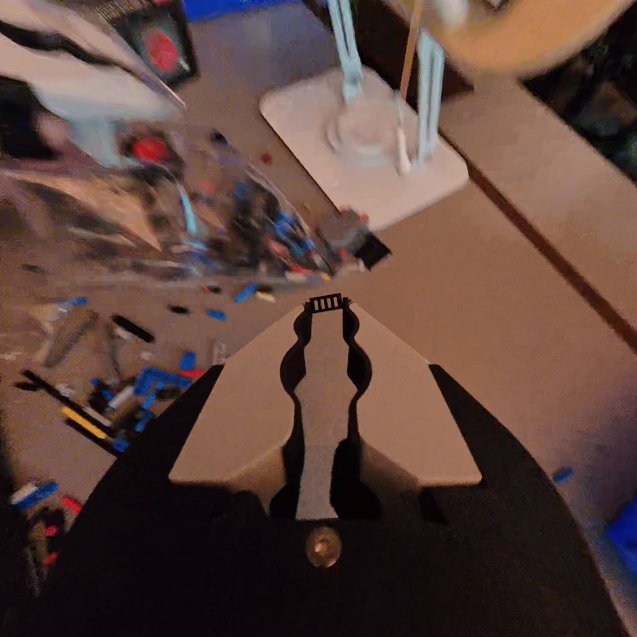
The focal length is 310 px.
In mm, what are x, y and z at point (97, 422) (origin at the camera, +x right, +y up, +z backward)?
(-171, -82, -238)

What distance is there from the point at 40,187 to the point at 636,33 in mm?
1507

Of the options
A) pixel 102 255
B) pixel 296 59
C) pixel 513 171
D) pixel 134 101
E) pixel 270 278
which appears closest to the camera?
pixel 134 101

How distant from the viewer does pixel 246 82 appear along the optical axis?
0.408m

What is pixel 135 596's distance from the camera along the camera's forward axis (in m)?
0.042

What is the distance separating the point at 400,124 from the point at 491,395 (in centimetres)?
27.4

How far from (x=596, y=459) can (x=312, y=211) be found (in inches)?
13.48

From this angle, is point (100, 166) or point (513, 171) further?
point (513, 171)

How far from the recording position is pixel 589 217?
13.65 inches

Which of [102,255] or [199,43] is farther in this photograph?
[199,43]

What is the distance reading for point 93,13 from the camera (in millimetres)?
318

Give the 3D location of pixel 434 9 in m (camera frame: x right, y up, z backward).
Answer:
(0.066, 0.174, -0.182)

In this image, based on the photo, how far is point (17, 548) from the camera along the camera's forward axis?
19.6cm

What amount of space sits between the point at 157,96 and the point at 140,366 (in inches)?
7.55

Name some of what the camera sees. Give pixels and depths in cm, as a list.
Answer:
- bag (214,214): 27.7 cm

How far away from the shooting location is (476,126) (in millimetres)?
398

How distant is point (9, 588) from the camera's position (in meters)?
0.184

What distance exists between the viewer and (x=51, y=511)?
215 millimetres
